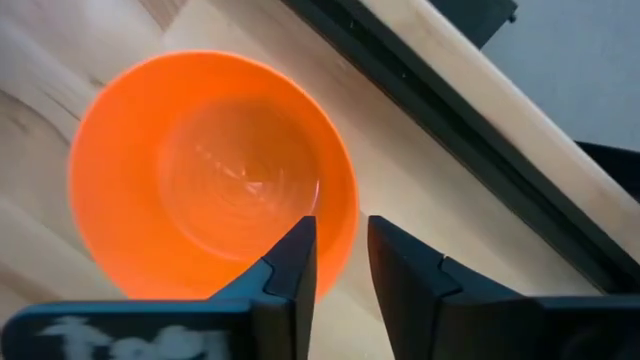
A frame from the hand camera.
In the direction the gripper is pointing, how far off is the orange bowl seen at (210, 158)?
About 7.1 centimetres.
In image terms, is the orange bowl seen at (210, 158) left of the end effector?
Yes.
